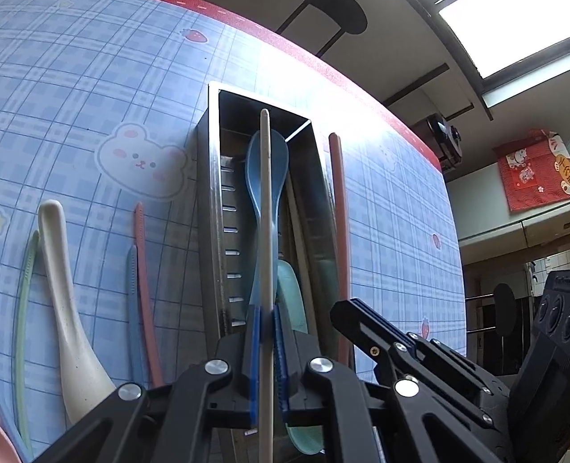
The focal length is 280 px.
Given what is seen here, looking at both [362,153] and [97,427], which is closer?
[97,427]

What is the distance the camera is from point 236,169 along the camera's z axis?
0.208 meters

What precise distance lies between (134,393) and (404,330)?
303mm

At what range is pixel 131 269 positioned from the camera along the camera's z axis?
0.142 meters

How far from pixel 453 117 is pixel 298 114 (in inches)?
61.03

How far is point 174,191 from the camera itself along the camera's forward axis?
6.82 inches

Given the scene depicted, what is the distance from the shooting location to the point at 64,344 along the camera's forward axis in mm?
99

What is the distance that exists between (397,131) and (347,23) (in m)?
0.570

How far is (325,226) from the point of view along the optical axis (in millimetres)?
198

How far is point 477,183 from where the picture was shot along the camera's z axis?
1.473m

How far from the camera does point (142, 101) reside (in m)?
0.174

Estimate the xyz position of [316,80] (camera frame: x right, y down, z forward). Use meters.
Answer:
(0.045, -0.203, 0.330)

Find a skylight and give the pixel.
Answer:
(519, 5)

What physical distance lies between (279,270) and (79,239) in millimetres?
131

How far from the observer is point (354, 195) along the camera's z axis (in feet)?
0.965

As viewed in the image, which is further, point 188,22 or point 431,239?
point 431,239

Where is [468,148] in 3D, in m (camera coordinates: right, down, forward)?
(1.243, -0.569, 1.501)

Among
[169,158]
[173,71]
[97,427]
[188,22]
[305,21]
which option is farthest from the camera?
[305,21]
